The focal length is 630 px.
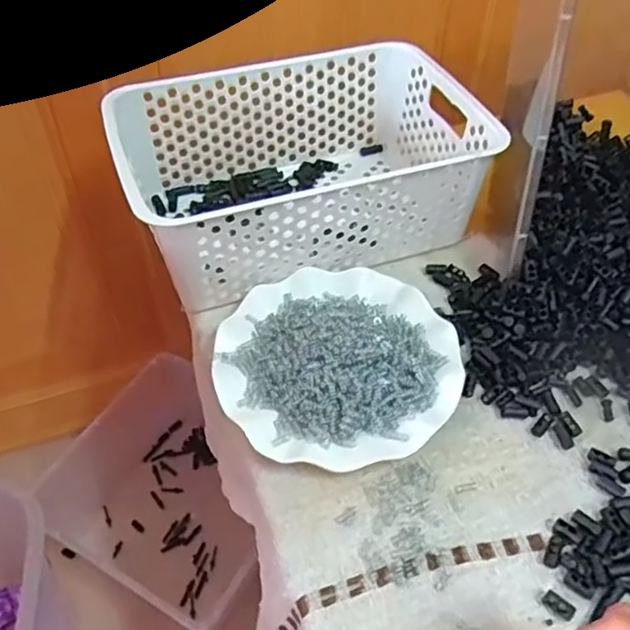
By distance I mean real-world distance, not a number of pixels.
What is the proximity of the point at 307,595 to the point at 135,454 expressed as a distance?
0.662 metres

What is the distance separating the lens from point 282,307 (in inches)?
20.27

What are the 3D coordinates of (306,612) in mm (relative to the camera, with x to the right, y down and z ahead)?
(-5, 179, 379)

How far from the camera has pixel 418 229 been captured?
55.6cm

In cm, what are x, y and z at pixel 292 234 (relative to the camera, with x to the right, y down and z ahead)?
(-1.8, -6.4, 49.7)

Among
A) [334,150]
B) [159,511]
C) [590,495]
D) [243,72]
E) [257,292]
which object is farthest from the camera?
[159,511]

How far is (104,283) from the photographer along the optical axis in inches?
32.10

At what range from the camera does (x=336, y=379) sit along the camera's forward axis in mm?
442

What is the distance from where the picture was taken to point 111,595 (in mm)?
828

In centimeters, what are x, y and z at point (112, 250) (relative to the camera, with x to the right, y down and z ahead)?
(-25.2, -8.1, 78.3)

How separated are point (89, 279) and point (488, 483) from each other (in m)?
0.570

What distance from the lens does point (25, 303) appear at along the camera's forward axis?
0.792m

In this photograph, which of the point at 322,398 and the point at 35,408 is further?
the point at 35,408

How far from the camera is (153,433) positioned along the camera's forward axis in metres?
0.996

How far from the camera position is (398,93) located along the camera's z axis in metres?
0.643

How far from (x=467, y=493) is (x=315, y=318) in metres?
0.165

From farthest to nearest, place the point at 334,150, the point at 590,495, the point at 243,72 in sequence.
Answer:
the point at 334,150, the point at 243,72, the point at 590,495

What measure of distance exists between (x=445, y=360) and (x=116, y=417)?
2.082 feet

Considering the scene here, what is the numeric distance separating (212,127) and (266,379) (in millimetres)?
280

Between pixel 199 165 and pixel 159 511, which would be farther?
pixel 159 511

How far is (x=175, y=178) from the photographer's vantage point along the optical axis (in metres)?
0.630

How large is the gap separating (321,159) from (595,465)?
1.330ft

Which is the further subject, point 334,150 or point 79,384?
point 79,384
